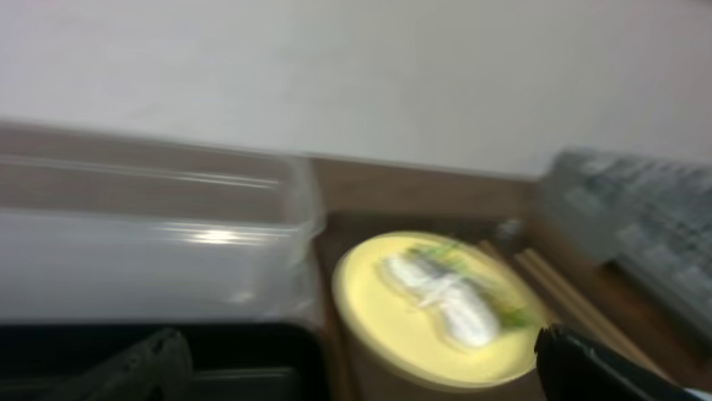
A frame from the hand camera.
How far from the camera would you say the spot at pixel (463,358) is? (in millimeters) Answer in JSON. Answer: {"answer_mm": 323}
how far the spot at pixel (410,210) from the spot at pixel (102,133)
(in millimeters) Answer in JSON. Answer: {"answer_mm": 420}
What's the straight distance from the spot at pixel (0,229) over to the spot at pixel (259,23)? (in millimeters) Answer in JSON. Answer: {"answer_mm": 359}
